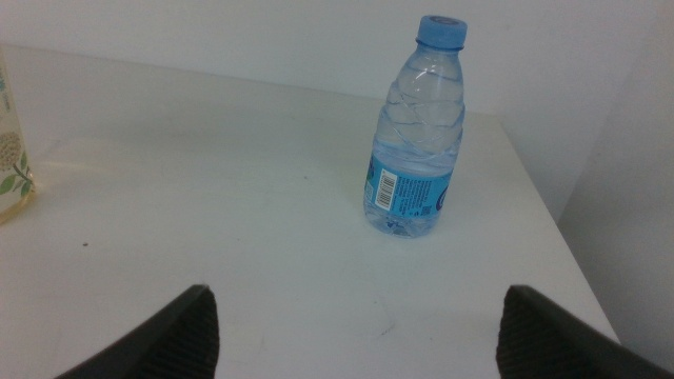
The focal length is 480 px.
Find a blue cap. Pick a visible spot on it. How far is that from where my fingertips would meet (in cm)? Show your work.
Where the fingertips would meet: pixel (363, 315), depth ≈ 11.9 cm
Blue cap: pixel (440, 35), depth ≈ 30.6 cm
Forward = object depth - fingertip depth = 30.6 - 11.9 = 18.7 cm
Right of the fingertips ≈ 6.0 cm
Down from the fingertips ≈ -13.0 cm
Straight-line distance = √(forward² + right² + down²) = √(18.7² + 6.0² + (-13.0)²) = 23.6 cm
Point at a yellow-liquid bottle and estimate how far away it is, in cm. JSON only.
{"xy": [17, 185], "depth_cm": 34.6}
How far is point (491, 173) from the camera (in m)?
0.508
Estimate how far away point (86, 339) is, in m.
0.272
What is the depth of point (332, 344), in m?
0.292
